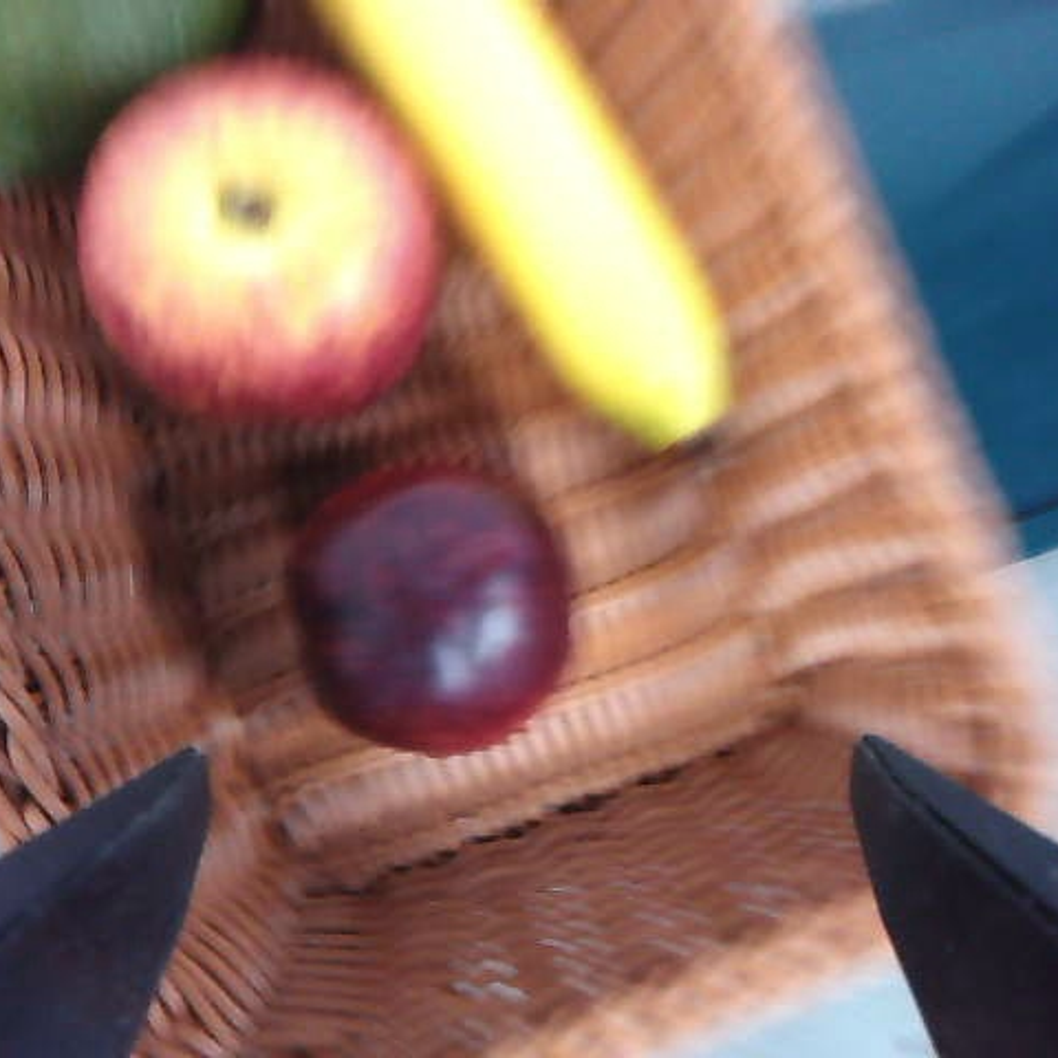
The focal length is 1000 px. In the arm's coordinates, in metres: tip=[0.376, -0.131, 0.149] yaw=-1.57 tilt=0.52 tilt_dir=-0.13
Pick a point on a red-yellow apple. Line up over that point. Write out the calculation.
Red-yellow apple: at (258, 234)
Where the gripper would land: (512, 742)
Gap right in the image ≈ -0.047 m
Gap up in the image ≈ 0.091 m
Image right, in the arm's axes = (cos(yaw), sin(yaw)) = (cos(-1.57), sin(-1.57)) = (0.001, -1.000)
Image up, in the arm's axes = (-sin(yaw), cos(yaw)) = (1.000, 0.001)
Move = gap right × image right + gap up × image up = -0.047 × (0.001, -1.000) + 0.091 × (1.000, 0.001) = (0.091, 0.047) m
Goal = tip + move = (0.376, -0.131) + (0.091, 0.047) = (0.467, -0.084) m
Length of the move = √(0.091² + 0.047²) = 0.102 m
Lined up before the move (within 0.02 m)? 0.102 ≥ 0.02, so no
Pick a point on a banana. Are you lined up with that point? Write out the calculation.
Banana: at (538, 192)
Where the gripper would land: (512, 742)
Gap right in the image ≈ 0.006 m
Gap up in the image ≈ 0.113 m
Image right, in the arm's axes = (cos(yaw), sin(yaw)) = (cos(-1.57), sin(-1.57)) = (0.001, -1.000)
Image up, in the arm's axes = (-sin(yaw), cos(yaw)) = (1.000, 0.001)
Move = gap right × image right + gap up × image up = 0.006 × (0.001, -1.000) + 0.113 × (1.000, 0.001) = (0.113, -0.006) m
Goal = tip + move = (0.376, -0.131) + (0.113, -0.006) = (0.489, -0.137) m
Length of the move = √(0.113² + (-0.006)²) = 0.113 m
Lined up (within 0.02 m)? 0.113 ≥ 0.02, so no
